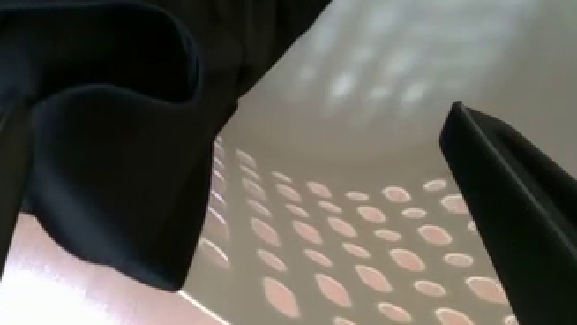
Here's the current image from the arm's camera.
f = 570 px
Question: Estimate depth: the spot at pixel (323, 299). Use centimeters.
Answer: 26.8 centimeters

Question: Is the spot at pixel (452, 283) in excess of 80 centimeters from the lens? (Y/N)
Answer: N

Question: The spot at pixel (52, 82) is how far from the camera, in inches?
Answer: 6.7 inches

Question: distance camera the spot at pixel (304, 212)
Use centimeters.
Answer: 37.3 centimeters

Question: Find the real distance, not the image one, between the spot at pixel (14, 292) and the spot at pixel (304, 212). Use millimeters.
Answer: 312 millimeters

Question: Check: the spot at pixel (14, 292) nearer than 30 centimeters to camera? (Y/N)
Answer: N

